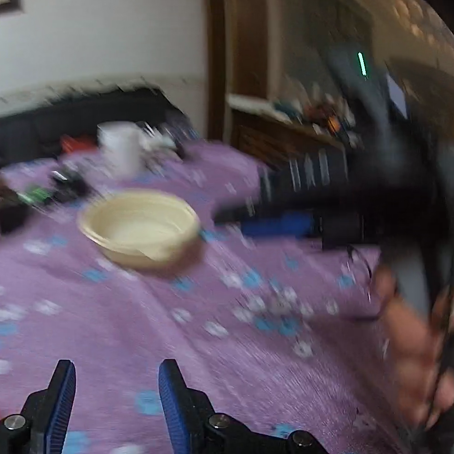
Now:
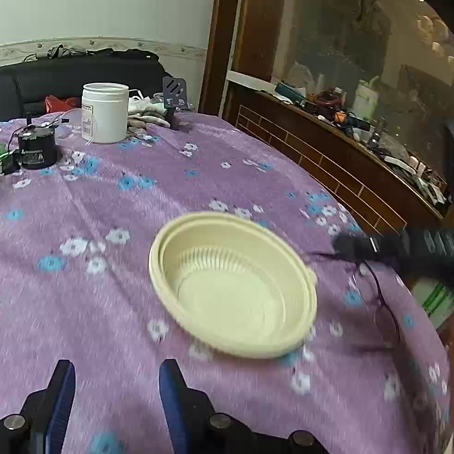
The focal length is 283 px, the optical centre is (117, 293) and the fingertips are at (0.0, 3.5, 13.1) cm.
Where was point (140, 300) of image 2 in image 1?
[170, 298]
